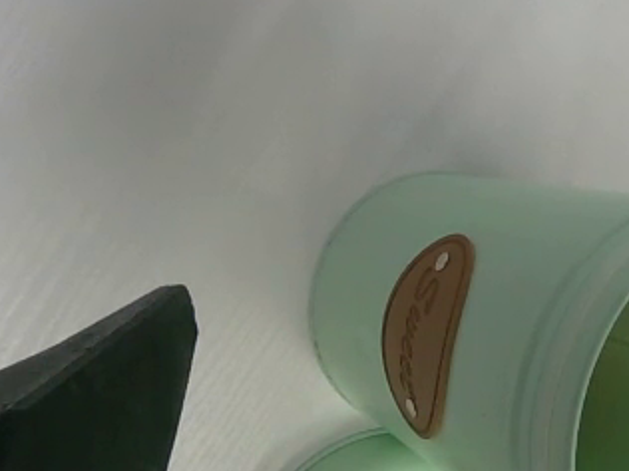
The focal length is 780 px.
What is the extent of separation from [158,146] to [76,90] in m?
0.031

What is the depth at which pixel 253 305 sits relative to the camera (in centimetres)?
28.8

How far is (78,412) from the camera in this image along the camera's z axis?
107 millimetres

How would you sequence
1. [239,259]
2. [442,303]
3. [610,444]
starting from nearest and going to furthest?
[442,303], [610,444], [239,259]

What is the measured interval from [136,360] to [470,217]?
0.119 metres

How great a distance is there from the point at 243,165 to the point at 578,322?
149mm

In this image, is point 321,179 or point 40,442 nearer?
point 40,442

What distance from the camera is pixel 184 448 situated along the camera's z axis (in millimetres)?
286

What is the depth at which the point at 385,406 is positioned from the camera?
242 mm

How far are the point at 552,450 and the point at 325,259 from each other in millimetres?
138

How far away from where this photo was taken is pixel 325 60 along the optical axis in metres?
0.285

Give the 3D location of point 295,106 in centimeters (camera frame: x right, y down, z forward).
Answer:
(-0.6, -4.7, 28.3)

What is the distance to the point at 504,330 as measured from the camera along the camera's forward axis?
0.179 meters

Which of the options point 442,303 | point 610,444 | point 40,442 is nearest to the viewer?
point 40,442

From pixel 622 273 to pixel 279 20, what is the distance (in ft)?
0.538

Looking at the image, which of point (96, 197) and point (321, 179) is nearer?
point (96, 197)

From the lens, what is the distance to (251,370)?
0.291 m

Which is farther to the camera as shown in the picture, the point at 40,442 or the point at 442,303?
the point at 442,303

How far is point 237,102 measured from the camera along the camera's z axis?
276 mm

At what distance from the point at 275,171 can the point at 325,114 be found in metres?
0.028

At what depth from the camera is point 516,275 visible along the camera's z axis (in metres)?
0.182

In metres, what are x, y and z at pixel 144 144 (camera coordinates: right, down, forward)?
(-0.056, -0.031, 0.267)

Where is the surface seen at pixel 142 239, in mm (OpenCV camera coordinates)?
(-57, 1, 271)
